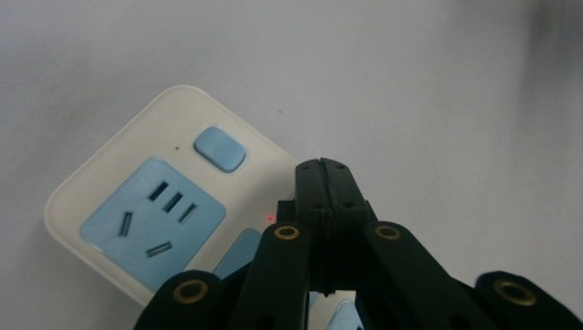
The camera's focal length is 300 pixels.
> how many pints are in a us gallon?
8 pints
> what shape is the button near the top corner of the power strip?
a rounded rectangle
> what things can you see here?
There's a power strip with outlets and a button, a black gripper, and a plain light grey surface underneath.
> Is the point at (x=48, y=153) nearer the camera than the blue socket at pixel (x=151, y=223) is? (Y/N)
N.
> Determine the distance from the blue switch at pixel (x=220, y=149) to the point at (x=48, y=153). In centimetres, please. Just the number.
7.9
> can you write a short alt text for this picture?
A black robot gripper hovers over a white and blue power strip on a pale surface.
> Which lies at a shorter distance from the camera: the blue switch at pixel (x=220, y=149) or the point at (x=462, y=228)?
blue switch at pixel (x=220, y=149)
